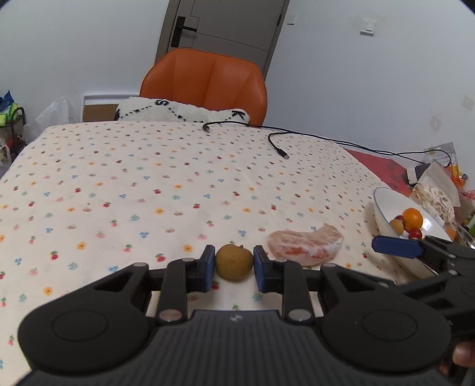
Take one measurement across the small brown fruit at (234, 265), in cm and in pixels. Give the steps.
Physical span ≈ 2.5 cm
Edge pixels: (234, 244), (234, 280)
Apparent span = 280 - 244 = 36 px
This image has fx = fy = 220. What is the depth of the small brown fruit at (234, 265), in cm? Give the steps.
Distance from the camera = focal length × physical span / apparent span = 220 × 2.5 / 36 = 15.3 cm
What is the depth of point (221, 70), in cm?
75.4
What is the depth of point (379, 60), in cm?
76.0
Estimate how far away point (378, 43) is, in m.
0.732
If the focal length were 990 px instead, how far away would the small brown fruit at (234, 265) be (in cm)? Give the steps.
Distance from the camera = focal length × physical span / apparent span = 990 × 2.5 / 36 = 68.8 cm
